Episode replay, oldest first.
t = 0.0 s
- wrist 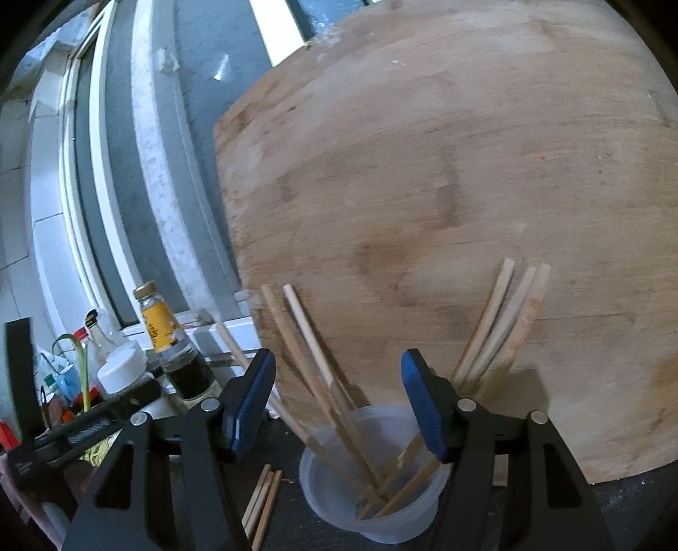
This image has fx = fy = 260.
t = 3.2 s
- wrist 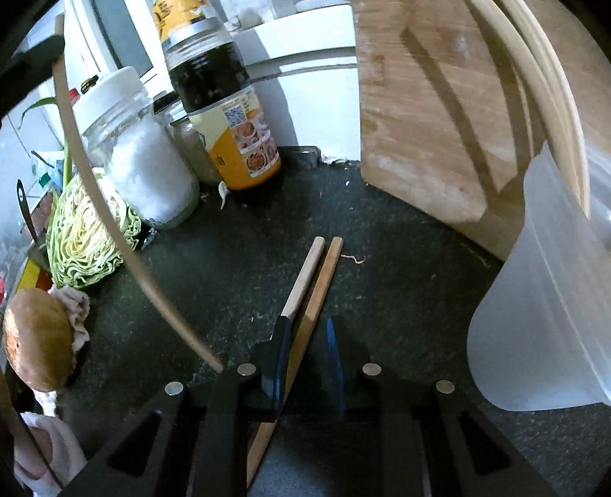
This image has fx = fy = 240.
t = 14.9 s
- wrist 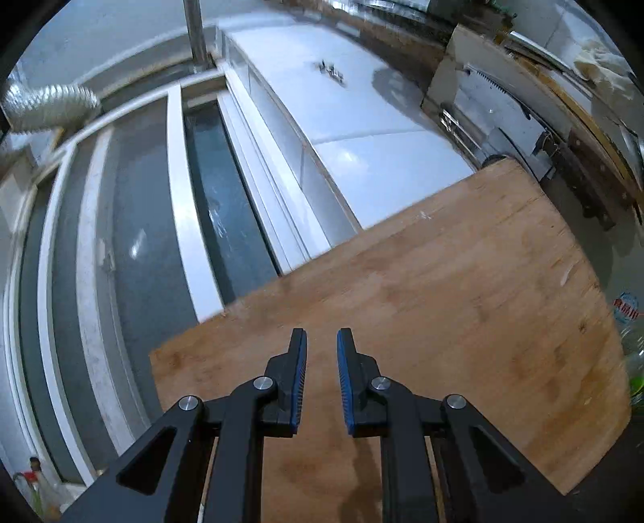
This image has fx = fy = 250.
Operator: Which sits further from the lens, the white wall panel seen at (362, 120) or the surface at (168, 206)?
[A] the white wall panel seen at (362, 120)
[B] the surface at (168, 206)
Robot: B
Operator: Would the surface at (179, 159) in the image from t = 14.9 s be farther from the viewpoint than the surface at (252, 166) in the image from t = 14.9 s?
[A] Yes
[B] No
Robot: B
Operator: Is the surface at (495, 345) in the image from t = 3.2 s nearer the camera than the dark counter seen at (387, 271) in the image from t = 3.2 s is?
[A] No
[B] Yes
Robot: B
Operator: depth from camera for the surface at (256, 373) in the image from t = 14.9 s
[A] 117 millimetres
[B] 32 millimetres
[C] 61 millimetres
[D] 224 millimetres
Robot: D
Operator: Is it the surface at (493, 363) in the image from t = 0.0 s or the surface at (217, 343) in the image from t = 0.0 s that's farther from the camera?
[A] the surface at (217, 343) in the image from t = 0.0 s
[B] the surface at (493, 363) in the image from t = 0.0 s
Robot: A
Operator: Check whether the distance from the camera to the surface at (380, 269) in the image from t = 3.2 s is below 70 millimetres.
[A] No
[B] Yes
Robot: A
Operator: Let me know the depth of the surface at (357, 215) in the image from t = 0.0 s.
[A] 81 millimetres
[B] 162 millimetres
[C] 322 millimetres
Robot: B
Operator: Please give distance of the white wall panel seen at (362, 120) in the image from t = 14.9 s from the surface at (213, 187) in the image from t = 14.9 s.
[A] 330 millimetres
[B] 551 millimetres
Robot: A
